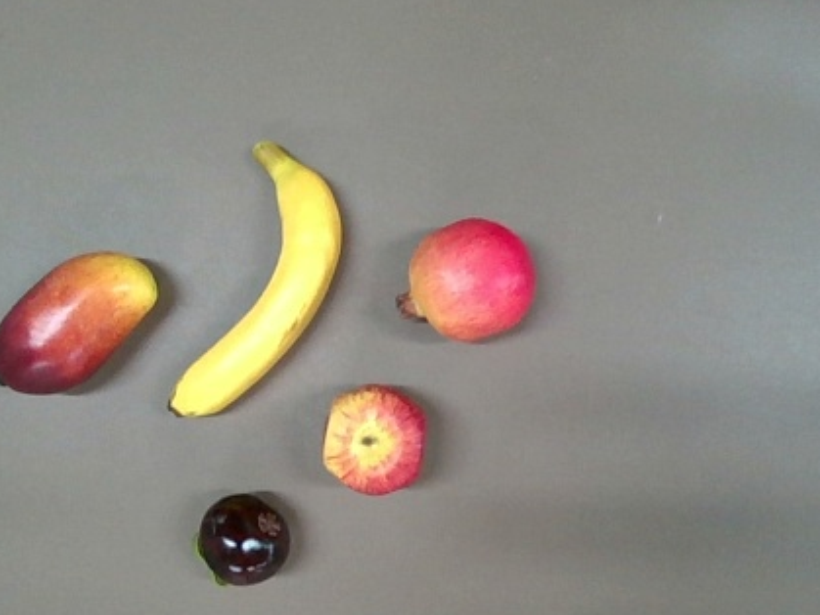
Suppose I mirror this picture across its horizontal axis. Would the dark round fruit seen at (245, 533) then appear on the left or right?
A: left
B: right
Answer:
A
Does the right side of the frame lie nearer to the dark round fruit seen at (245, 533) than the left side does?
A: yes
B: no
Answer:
B
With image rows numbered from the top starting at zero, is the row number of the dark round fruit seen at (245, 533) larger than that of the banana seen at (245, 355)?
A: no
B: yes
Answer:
B
